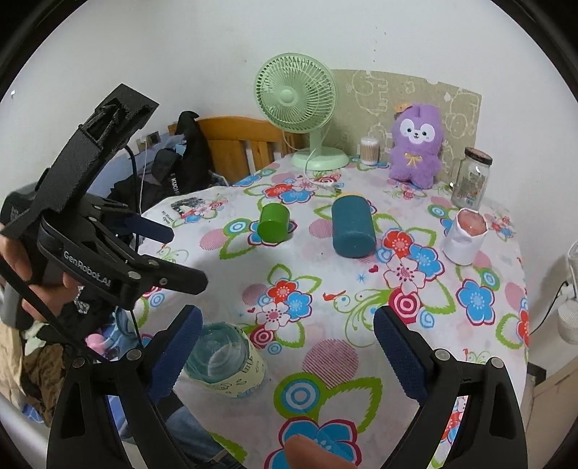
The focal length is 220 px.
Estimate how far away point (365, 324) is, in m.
0.243
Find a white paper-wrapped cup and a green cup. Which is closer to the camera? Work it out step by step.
White paper-wrapped cup: at (460, 246), depth ≈ 26.6 cm
Green cup: at (274, 222), depth ≈ 34.2 cm
Compare the depths: 26.6 < 34.2
Closer: white paper-wrapped cup
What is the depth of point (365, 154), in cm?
58.2
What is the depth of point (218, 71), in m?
0.719
